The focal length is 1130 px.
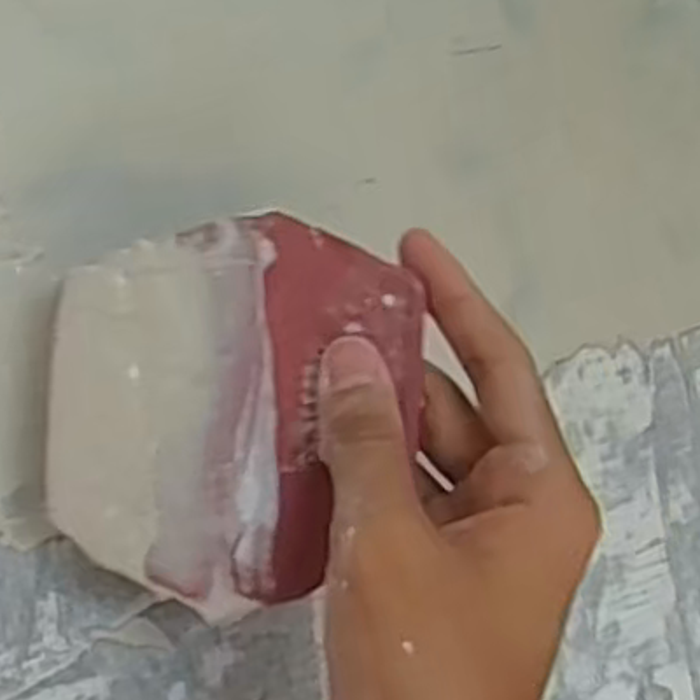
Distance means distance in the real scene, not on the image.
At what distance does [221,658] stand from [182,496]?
0.071 metres

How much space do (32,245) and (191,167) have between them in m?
0.055

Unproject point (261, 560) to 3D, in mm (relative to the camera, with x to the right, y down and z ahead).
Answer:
(-23, 54, 290)

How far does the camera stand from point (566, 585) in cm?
27.3

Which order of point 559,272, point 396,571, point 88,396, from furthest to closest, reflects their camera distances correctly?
point 559,272 → point 88,396 → point 396,571

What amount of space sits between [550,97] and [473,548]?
0.718ft

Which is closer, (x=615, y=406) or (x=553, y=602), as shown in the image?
(x=553, y=602)

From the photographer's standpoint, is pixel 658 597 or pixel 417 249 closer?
pixel 417 249

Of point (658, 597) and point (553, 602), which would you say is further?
point (658, 597)

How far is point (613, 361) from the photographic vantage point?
1.435 feet

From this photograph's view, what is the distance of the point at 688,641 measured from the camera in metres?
0.453

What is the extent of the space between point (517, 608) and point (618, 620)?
18.4 centimetres

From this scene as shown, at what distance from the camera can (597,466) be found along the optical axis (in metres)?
0.432

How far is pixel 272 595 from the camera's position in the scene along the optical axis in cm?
28.9

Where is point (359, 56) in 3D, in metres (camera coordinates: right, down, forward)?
(0.003, -0.097, 0.374)

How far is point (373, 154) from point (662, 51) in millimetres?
160

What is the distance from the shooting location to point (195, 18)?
0.334m

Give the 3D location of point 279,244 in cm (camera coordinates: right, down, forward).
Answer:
(-1.9, -2.8, 29.5)

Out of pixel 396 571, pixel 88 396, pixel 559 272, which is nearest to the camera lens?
pixel 396 571

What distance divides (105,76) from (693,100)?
0.270 meters

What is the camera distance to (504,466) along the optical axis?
0.278 metres

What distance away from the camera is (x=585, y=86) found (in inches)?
17.11

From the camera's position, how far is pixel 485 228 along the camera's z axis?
397 millimetres
